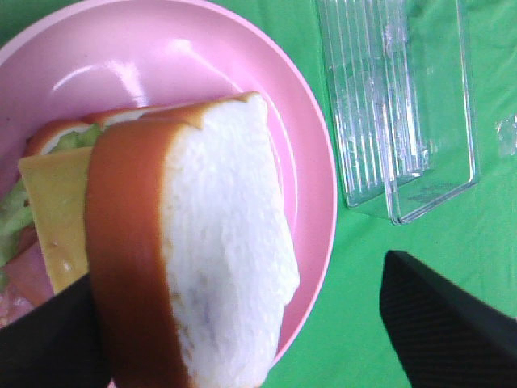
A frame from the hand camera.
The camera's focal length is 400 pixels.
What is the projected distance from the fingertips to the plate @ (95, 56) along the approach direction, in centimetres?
9.5 cm.

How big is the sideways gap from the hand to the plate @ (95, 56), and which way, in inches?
2.9 in left.

